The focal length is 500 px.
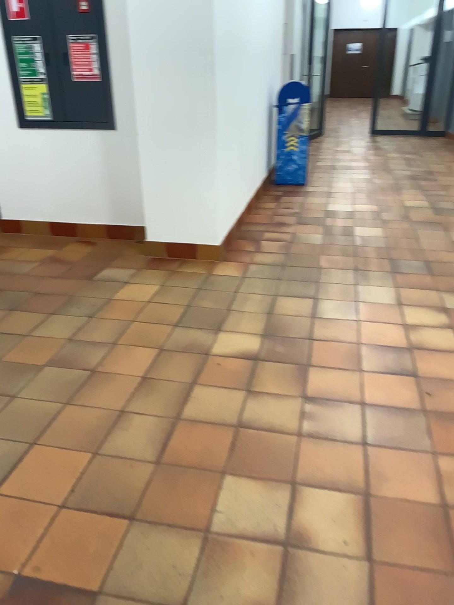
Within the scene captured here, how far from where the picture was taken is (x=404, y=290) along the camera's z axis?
3.16 meters

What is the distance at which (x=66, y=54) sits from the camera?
3.61 meters

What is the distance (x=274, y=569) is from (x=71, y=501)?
0.71 meters

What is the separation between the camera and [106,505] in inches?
65.7

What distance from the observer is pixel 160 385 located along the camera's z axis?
2.29 metres

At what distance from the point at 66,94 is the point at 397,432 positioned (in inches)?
128

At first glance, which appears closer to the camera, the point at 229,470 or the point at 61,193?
the point at 229,470

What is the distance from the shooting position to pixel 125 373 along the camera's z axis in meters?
2.38

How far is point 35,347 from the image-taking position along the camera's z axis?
2600mm

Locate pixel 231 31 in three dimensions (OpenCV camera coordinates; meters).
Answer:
(0.04, -1.75, 3.33)

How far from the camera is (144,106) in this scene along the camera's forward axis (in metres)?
3.37

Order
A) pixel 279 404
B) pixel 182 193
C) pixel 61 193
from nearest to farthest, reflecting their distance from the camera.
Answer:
1. pixel 279 404
2. pixel 182 193
3. pixel 61 193

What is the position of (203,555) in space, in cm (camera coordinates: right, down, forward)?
(-7, 77, 150)

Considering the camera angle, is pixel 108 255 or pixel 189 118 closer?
pixel 189 118

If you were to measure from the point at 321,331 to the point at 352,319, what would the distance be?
231 millimetres

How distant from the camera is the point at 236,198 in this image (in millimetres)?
4086

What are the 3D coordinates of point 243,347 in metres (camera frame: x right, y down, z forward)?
(0.09, 0.26, 2.59)

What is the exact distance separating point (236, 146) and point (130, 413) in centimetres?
237

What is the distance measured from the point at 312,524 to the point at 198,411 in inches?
27.5

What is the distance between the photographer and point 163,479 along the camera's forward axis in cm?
177

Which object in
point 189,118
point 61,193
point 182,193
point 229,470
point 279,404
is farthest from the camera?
point 61,193

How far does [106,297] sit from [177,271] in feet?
1.85

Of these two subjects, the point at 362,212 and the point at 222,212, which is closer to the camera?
the point at 222,212
